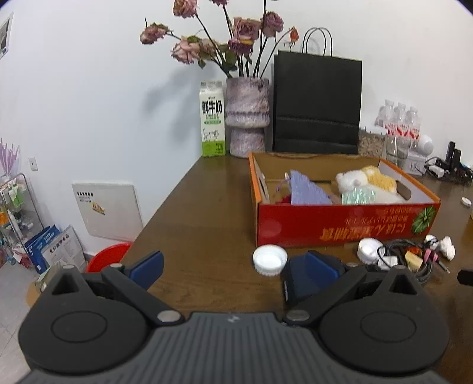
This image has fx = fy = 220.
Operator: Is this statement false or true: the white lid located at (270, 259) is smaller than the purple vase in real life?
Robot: true
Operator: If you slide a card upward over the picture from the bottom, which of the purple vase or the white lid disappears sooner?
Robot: the white lid
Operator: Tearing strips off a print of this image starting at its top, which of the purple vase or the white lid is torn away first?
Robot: the purple vase
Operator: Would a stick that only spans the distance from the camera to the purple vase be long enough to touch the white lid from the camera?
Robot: yes
